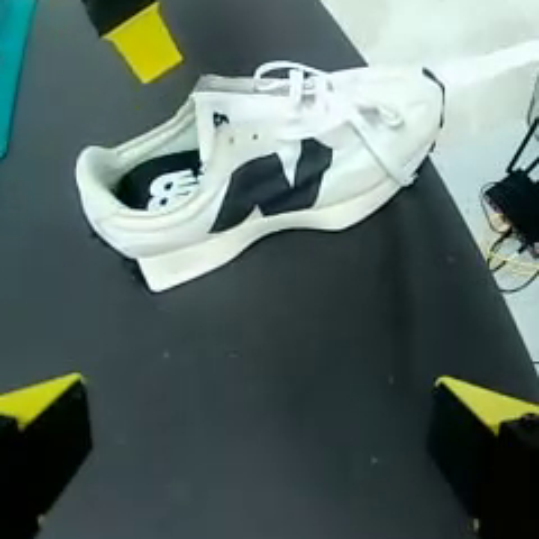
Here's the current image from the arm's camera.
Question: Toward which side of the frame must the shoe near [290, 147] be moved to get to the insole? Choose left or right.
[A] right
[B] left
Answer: B

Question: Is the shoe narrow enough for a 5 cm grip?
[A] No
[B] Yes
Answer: A

